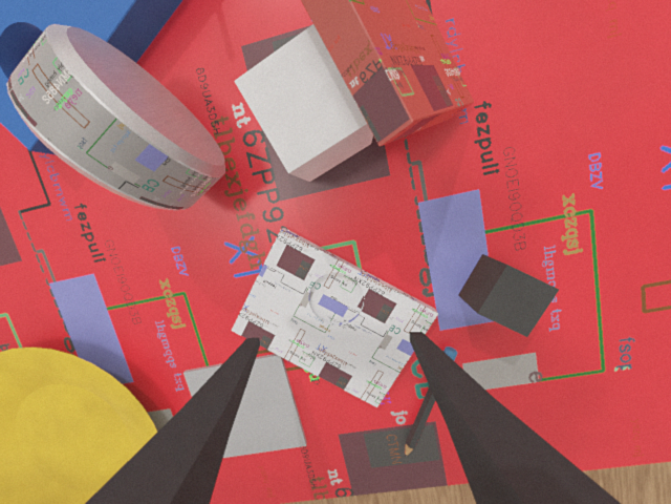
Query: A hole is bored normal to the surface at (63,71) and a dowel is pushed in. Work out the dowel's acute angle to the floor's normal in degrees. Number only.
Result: 6
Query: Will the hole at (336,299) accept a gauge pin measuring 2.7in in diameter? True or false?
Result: false
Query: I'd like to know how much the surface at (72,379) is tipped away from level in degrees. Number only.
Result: 23
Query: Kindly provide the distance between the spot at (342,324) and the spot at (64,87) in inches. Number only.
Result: 6.8
